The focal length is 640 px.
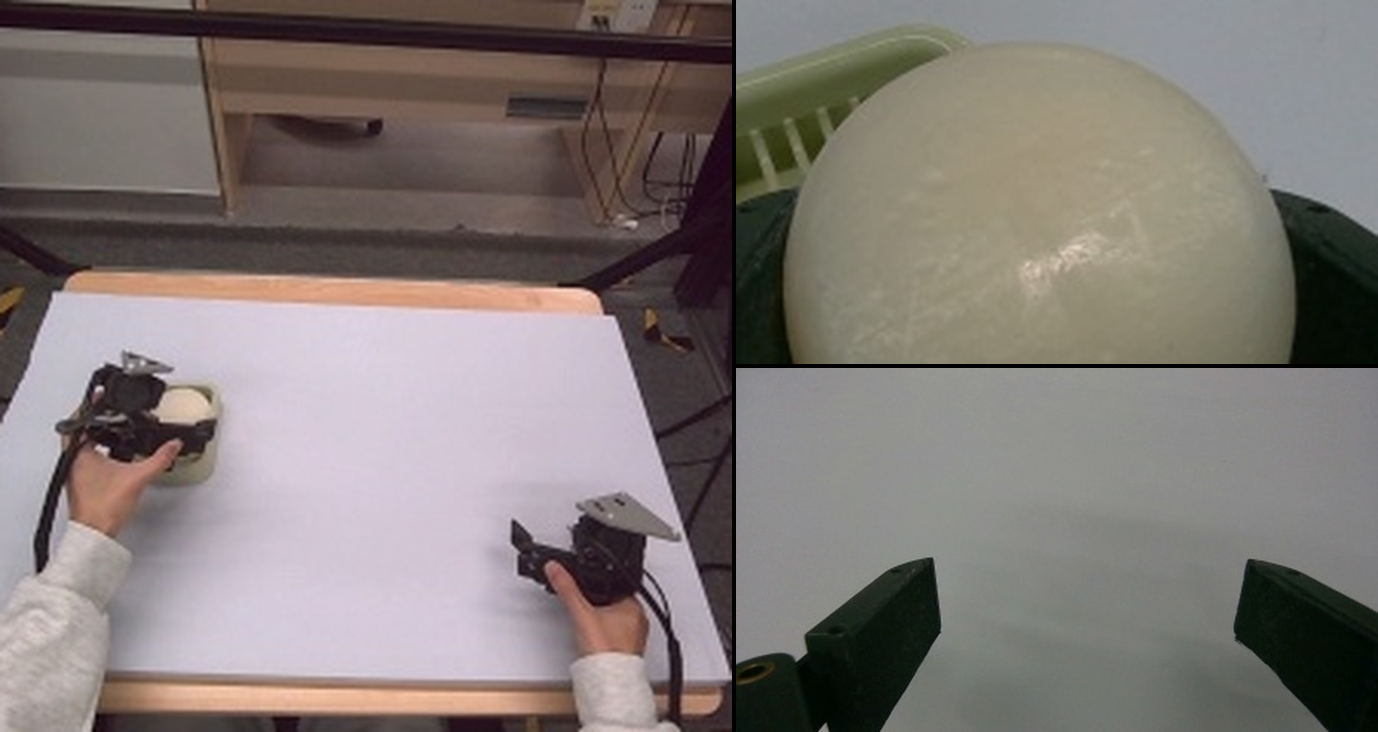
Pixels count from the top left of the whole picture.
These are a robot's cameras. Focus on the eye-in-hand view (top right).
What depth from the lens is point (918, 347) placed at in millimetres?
68

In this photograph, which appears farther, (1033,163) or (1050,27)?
(1050,27)

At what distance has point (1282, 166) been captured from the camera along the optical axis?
19.9cm

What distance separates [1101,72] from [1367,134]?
153 mm

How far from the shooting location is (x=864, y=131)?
0.080m

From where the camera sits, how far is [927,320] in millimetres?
68

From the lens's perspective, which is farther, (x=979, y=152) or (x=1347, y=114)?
(x=1347, y=114)

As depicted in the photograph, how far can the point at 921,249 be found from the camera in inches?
2.79

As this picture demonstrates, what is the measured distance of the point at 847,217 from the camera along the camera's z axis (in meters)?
0.074

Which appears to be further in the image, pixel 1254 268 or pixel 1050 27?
pixel 1050 27

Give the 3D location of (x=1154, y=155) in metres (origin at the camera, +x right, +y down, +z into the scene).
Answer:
(0.011, -0.003, 0.078)

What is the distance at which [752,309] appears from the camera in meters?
0.069

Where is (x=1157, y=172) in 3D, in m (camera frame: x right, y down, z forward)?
(0.011, -0.001, 0.077)

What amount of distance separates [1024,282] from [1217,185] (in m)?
0.026

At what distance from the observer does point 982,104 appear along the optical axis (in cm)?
7.9

